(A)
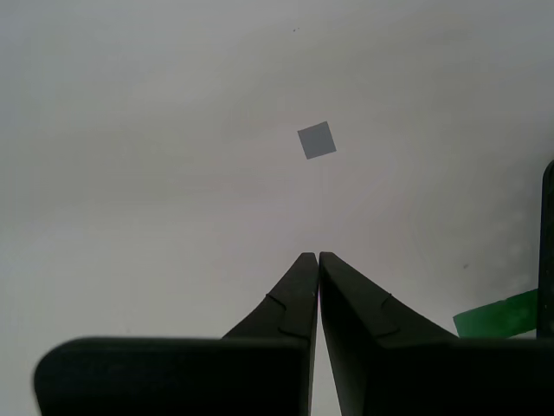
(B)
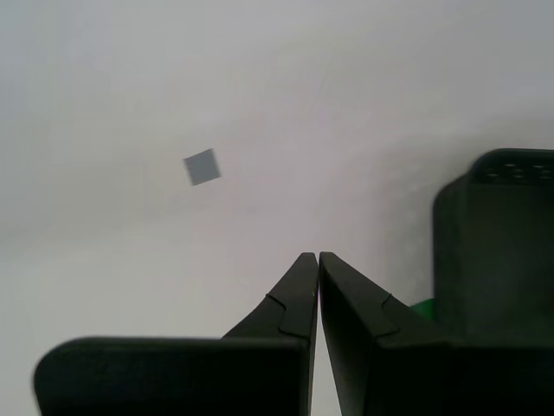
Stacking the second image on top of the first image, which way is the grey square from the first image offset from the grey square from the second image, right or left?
right

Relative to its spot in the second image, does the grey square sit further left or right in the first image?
right

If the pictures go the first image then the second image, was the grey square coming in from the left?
no

